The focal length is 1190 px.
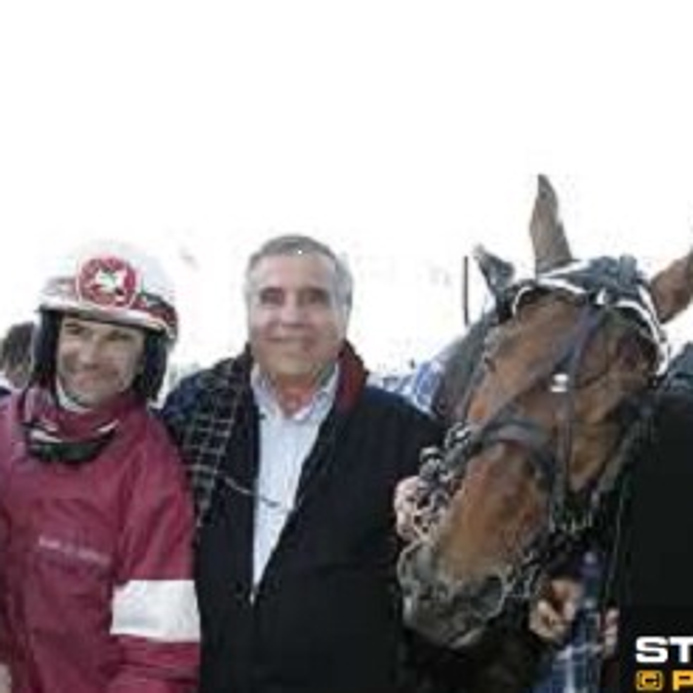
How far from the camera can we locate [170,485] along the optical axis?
2.36 m

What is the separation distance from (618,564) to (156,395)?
1.01 metres

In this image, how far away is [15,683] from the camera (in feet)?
7.83

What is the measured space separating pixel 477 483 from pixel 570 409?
235 millimetres

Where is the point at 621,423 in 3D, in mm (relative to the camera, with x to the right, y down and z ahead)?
(528, 147, 2263)

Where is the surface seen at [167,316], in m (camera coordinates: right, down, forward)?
(-0.35, -0.05, 2.43)

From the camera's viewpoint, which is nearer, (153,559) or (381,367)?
(153,559)

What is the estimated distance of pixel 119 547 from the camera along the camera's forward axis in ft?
7.62

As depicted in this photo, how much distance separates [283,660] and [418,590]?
467 mm

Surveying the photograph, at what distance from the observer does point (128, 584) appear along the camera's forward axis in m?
2.30

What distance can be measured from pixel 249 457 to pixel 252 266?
1.30 feet

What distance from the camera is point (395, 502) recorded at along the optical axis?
240 centimetres

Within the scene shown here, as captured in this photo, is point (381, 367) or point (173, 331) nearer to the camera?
point (173, 331)

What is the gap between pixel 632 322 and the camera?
2.30m

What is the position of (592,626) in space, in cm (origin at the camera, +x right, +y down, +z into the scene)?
(48, 54, 226)

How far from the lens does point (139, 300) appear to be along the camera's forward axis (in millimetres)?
2389

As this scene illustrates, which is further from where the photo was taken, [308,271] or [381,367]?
[381,367]

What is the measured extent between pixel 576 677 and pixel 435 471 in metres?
0.50

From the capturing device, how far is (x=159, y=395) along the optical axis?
2.58 m

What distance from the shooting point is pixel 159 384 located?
2.50 metres

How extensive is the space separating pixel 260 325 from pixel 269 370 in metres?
0.09
